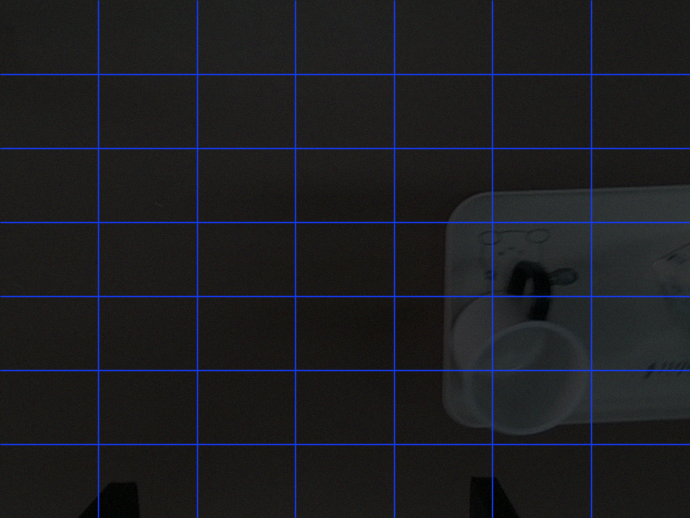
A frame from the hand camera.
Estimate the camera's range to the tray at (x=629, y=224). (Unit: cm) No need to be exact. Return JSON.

{"value_cm": 47}

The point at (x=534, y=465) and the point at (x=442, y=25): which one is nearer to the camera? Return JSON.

{"value": "point at (x=442, y=25)"}

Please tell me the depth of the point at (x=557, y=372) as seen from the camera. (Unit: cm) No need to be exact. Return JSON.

{"value_cm": 49}

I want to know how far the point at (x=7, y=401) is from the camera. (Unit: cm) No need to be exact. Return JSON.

{"value_cm": 51}

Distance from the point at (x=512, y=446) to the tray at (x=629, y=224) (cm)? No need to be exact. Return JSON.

{"value_cm": 23}

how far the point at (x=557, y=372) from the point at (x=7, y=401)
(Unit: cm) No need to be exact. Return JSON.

{"value_cm": 50}

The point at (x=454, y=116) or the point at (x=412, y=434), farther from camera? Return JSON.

{"value": "point at (x=412, y=434)"}

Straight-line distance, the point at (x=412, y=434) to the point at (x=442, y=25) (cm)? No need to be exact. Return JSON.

{"value_cm": 36}

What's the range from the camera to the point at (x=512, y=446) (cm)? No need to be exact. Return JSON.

{"value_cm": 53}

